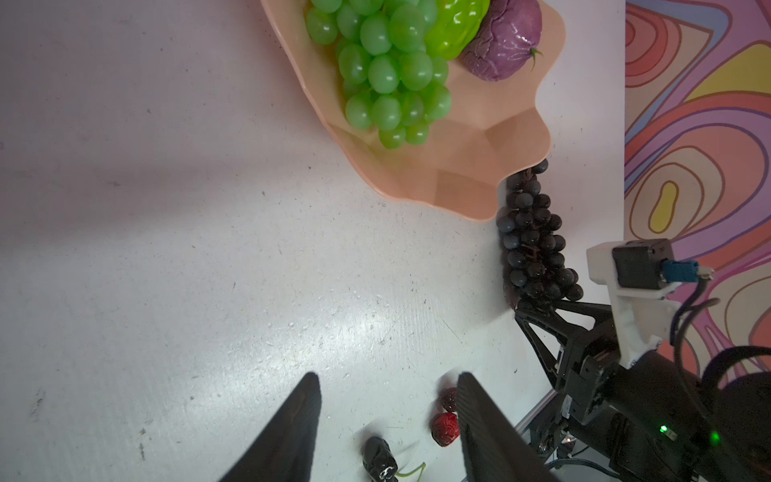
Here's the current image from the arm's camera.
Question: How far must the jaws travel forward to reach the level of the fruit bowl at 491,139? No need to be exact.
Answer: approximately 19 centimeters

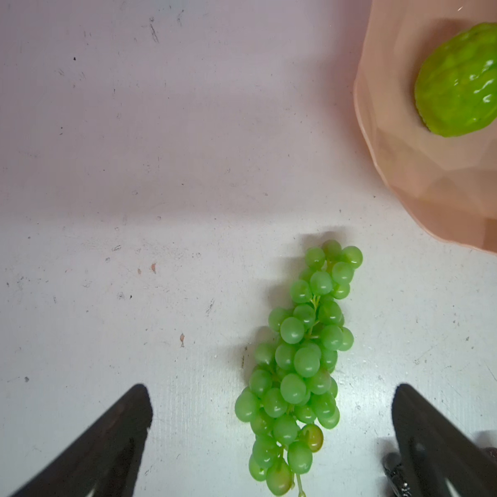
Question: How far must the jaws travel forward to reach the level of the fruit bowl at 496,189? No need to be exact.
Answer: approximately 19 centimeters

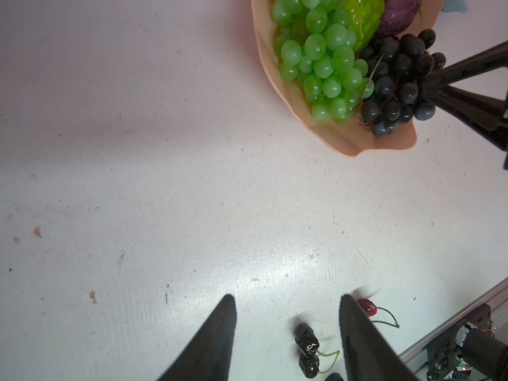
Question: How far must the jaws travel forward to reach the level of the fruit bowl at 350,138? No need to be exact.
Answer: approximately 17 centimeters

